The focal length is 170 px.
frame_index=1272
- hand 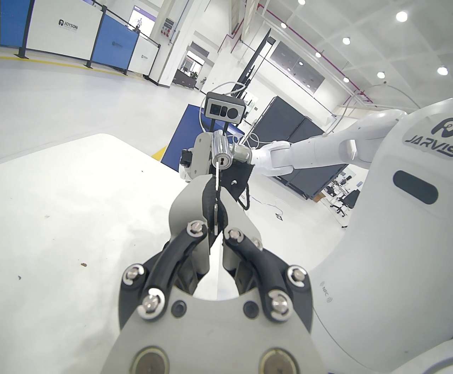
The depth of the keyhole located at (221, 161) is 0.5ft.
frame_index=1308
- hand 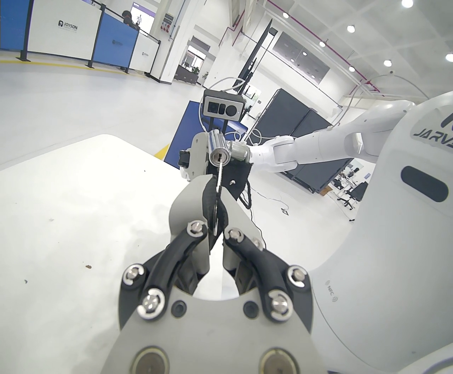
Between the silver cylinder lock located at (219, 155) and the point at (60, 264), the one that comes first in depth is the silver cylinder lock located at (219, 155).
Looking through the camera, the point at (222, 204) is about 0.4ft away.
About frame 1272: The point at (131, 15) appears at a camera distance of 14.0ft.
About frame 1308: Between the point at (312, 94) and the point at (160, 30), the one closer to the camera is the point at (160, 30).
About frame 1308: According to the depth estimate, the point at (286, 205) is 9.8ft from the camera.
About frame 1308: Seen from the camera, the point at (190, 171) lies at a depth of 0.7ft.
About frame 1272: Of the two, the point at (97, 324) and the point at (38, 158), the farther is the point at (38, 158).
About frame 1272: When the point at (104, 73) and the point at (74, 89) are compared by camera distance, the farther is the point at (104, 73).
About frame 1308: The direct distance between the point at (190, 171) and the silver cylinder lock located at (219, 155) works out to 0.2ft.
